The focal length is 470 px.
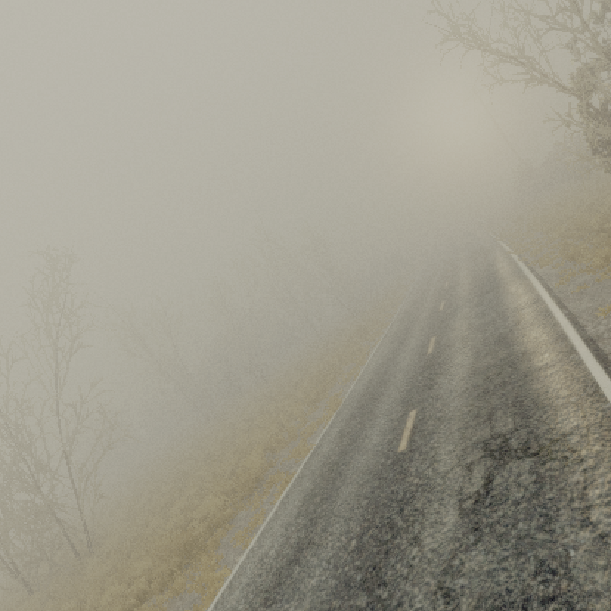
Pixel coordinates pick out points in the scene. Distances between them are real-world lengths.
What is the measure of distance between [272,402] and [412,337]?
10.3 meters

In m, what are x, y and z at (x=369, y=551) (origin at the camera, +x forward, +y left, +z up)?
(6.82, -0.88, -3.34)

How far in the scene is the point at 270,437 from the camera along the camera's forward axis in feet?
61.5

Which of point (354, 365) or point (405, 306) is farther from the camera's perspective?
point (405, 306)

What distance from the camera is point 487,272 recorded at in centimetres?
2183

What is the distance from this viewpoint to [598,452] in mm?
5852

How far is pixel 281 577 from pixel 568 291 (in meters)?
10.0

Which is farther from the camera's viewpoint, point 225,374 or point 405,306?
point 225,374

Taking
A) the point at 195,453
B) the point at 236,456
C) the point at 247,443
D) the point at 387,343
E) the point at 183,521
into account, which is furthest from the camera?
the point at 195,453

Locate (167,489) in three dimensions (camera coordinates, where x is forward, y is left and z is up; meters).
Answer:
(21.42, 6.05, -7.94)

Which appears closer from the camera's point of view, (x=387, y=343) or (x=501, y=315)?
(x=501, y=315)

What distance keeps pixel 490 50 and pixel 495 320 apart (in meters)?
7.94

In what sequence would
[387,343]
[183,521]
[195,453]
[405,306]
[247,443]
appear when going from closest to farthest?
[183,521], [247,443], [387,343], [195,453], [405,306]

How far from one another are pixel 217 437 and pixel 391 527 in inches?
839

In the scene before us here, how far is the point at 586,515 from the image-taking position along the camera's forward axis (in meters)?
5.05

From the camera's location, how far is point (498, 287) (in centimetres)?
1758

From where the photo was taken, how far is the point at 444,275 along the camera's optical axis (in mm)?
30405

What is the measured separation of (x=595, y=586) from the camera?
169 inches

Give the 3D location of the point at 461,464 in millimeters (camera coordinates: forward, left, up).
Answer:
(7441, -2359, -2375)

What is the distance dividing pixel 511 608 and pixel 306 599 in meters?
3.10
